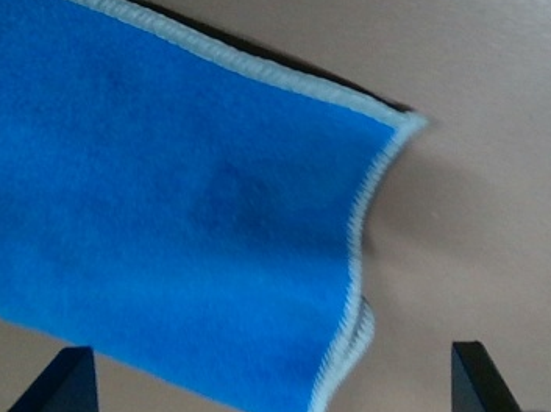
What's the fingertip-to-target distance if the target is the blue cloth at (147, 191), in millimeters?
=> 67
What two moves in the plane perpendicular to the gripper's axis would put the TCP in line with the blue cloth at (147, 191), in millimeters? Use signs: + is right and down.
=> [-43, -37]
